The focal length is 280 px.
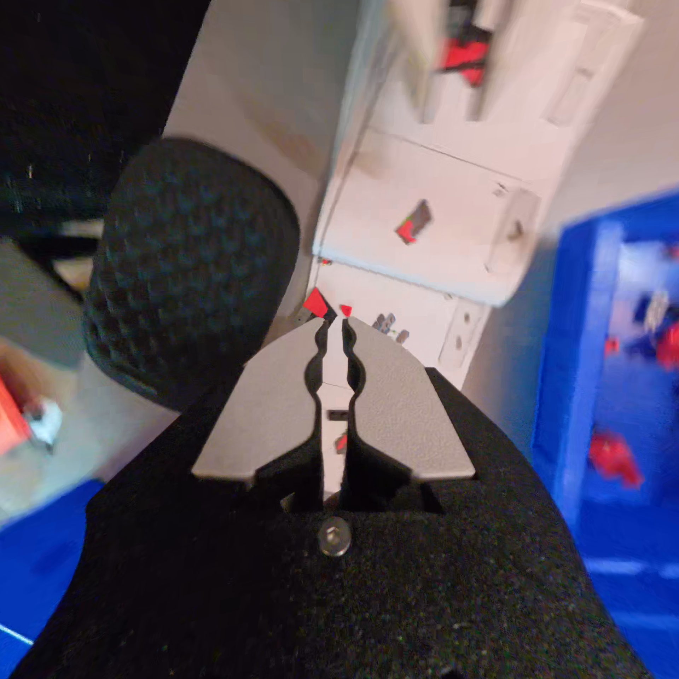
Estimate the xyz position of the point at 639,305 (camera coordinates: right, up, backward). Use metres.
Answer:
(0.194, 0.022, -0.184)

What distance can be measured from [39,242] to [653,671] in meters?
0.490

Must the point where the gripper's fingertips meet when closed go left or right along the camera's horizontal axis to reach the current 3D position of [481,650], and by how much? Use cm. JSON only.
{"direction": "right", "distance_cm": 2.1}

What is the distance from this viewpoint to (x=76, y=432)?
0.249 m

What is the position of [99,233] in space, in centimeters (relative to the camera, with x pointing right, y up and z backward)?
(-21.9, 9.6, -25.9)

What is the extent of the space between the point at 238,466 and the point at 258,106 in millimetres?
215

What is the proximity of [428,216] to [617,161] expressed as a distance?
11.7 cm

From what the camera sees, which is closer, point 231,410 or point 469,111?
point 231,410

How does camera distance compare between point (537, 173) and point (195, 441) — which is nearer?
point (195, 441)

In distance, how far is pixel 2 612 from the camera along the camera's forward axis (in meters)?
0.159

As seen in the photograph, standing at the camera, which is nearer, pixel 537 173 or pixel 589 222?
pixel 589 222

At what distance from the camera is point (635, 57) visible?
15.9 centimetres

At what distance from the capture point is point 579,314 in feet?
0.479

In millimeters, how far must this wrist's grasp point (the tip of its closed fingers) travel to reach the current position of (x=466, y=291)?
93

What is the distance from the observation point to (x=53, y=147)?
0.176 m

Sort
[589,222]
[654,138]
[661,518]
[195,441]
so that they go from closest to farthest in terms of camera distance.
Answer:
[195,441] → [589,222] → [654,138] → [661,518]

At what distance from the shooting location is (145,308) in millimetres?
198

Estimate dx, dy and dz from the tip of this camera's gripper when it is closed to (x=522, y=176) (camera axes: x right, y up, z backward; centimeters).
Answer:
(11.4, 9.1, -3.1)

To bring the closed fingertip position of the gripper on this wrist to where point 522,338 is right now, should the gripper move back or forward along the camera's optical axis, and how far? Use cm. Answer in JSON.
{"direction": "forward", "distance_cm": 5.4}

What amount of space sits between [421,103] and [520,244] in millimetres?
99

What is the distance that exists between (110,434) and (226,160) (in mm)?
241

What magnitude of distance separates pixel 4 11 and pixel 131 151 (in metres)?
0.066

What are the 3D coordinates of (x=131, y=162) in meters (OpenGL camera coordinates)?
(-0.132, 0.112, -0.180)

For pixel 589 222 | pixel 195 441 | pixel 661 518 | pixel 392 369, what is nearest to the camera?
pixel 195 441

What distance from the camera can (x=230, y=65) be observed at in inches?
7.04

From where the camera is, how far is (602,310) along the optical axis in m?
0.141

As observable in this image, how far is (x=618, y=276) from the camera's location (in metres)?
0.182
